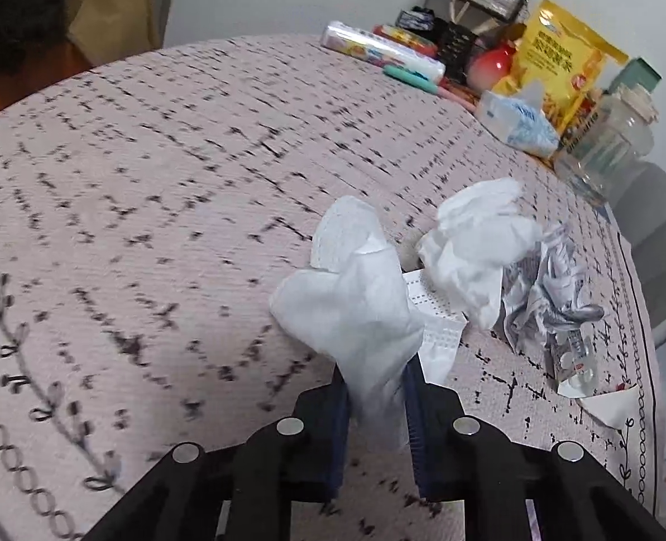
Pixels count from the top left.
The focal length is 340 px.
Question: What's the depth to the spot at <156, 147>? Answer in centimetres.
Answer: 20.0cm

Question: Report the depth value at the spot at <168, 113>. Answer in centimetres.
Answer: 23.0cm

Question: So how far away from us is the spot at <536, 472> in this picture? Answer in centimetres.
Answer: 5.6cm

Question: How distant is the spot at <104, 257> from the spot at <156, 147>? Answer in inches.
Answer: 3.8in

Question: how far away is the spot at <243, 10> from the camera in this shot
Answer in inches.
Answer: 40.8in

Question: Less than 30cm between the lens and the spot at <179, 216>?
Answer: yes

